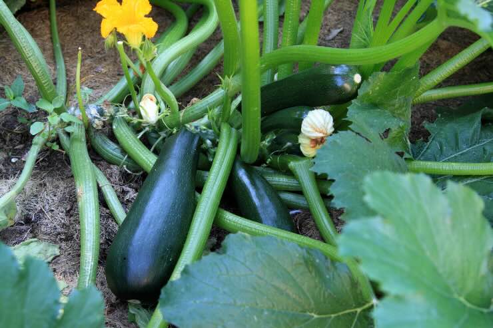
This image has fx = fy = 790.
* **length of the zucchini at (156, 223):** 236 millimeters
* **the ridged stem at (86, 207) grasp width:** 26 millimeters
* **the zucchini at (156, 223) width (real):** 81 millimeters
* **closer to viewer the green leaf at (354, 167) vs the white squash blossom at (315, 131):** the green leaf
